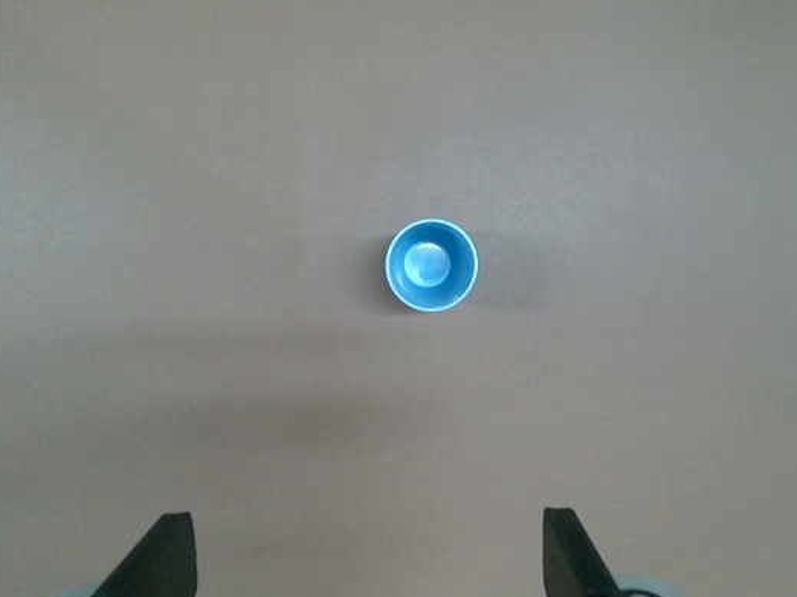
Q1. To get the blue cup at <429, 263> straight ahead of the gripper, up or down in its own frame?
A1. up

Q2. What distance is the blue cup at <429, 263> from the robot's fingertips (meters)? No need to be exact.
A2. around 0.45 meters

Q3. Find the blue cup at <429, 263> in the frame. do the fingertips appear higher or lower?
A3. lower

